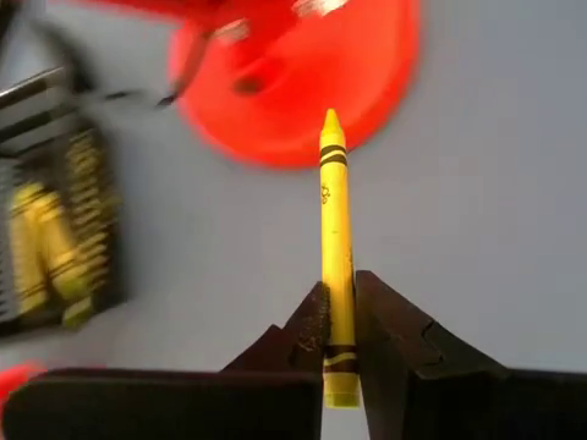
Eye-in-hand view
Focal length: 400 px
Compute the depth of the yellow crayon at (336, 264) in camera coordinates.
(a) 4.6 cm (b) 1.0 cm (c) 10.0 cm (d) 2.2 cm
c
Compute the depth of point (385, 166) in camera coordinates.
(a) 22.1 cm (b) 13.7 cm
a
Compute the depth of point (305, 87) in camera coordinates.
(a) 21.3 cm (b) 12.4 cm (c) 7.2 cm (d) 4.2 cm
a
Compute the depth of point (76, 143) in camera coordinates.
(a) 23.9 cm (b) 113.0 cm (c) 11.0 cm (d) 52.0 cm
a
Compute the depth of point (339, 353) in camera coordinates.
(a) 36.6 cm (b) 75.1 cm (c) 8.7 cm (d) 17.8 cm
c
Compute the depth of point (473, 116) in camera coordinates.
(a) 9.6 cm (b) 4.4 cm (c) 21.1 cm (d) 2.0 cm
c
